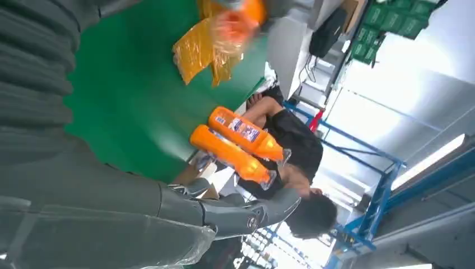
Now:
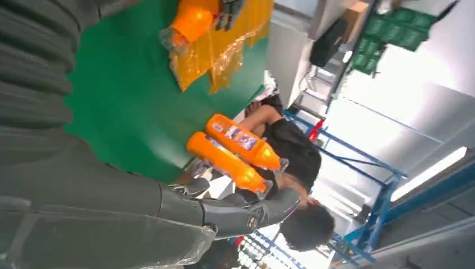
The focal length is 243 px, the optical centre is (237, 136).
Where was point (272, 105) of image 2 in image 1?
[273, 96]
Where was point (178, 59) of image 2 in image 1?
[182, 52]
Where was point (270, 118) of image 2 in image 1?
[272, 109]
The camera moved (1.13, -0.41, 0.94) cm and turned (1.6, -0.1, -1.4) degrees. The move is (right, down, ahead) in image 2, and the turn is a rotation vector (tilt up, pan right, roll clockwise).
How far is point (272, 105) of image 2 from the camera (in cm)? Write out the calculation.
Match in image 1: (273, 96)
Lens distortion: small
Without the rotation = (273, 96) rotated by (-1.6, 0.1, 1.4) degrees = (274, 104)
Parallax in x = 274 − 272 = 2 px, too small to triangulate
Estimated depth ≈ 129.1 cm
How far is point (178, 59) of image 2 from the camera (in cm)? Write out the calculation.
Match in image 1: (182, 52)
Lens distortion: small
Without the rotation = (182, 52) rotated by (-1.6, 0.1, 1.4) degrees = (185, 58)
Parallax in x = 185 − 178 = 7 px, too small to triangulate
Estimated depth ≈ 54.5 cm
